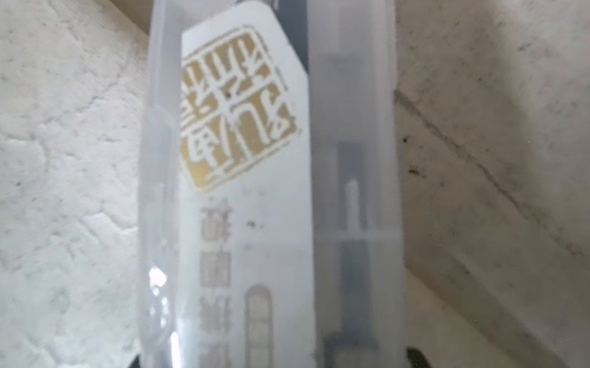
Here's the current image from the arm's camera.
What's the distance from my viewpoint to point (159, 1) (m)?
0.099 meters

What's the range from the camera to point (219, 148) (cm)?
9.1 centimeters

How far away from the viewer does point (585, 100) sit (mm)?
119 millimeters

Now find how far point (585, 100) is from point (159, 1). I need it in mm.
106 millimeters

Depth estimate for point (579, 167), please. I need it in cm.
12.4 centimeters

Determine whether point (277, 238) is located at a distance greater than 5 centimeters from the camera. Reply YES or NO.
YES

